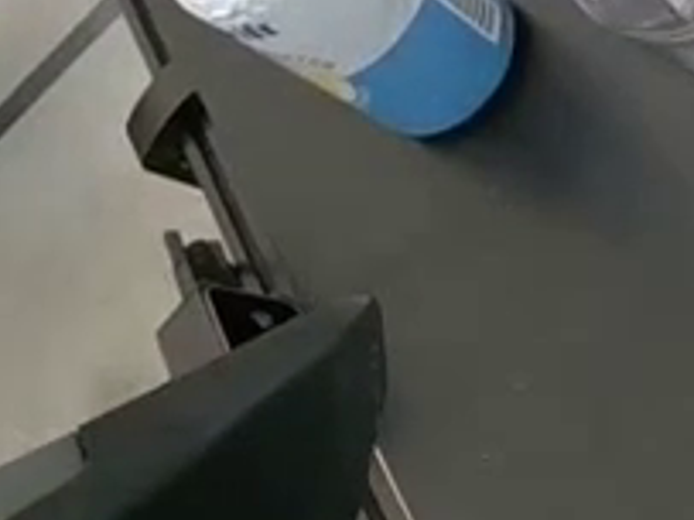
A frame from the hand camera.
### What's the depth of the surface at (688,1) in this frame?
358 millimetres.

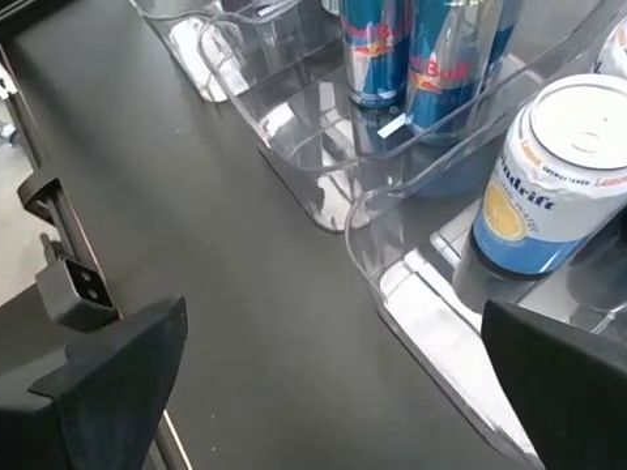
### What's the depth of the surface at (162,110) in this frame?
425 millimetres.

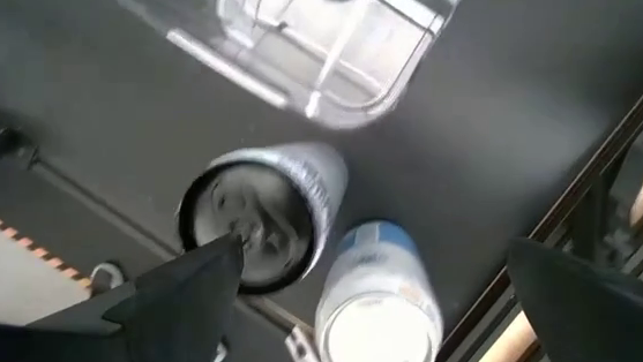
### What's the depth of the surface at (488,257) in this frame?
292 millimetres.

